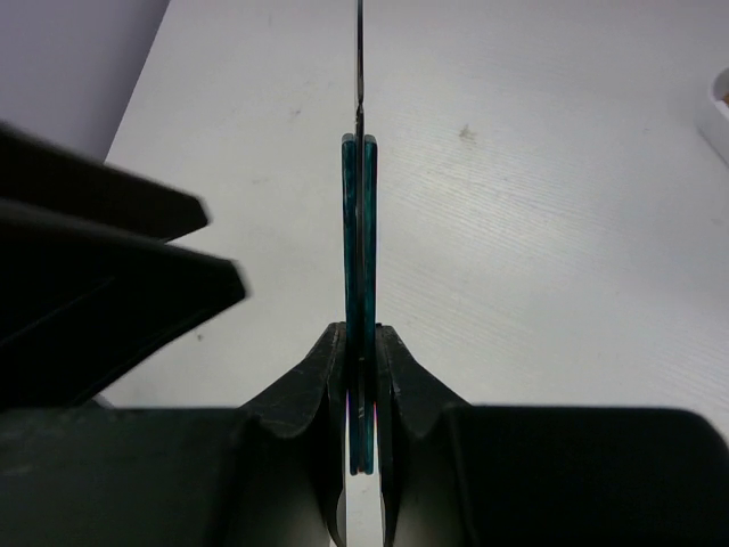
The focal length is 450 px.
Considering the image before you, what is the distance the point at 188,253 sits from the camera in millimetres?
118

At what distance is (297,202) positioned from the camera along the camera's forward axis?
471 millimetres

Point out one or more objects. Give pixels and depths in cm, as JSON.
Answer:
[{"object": "teal knife", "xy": [360, 228], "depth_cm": 11.6}, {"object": "bench", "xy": [547, 205], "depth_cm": 36.7}]

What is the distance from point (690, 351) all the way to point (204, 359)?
1.467 ft

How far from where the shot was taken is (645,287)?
0.330 m

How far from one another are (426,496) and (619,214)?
0.355 meters

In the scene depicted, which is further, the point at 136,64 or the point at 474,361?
the point at 136,64

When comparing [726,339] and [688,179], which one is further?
[688,179]

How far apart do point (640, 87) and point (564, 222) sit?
0.121 m

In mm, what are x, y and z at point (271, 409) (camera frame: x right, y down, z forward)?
(-15, 24, 78)

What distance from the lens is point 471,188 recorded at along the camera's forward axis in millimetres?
396

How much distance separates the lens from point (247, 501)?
44 millimetres

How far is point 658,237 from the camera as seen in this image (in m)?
0.331

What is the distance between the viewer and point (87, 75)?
595mm

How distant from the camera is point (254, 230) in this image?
0.490 m

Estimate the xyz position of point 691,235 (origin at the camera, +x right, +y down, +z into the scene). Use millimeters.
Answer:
(241, -26, 322)

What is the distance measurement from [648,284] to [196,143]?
0.497 metres

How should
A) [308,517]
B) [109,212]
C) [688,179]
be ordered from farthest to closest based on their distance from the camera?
[688,179] → [109,212] → [308,517]
